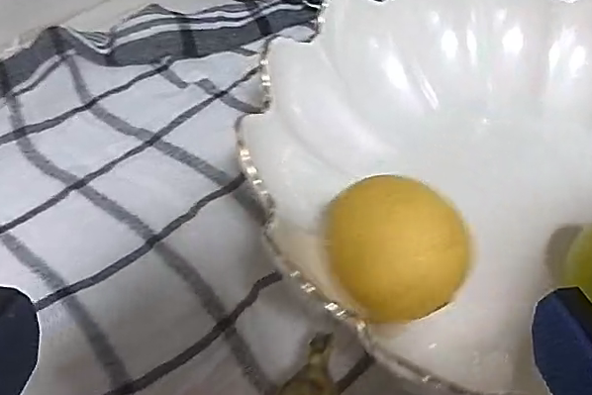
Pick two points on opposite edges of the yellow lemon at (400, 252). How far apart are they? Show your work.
Real size ≈ 6.0 cm
Endpoints: (353, 184), (440, 309)
Size in pixels = √((440 - 353)² + (309 - 184)²) = 152 px
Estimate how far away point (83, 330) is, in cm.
25.4
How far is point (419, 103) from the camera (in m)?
0.348
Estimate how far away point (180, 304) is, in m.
0.265
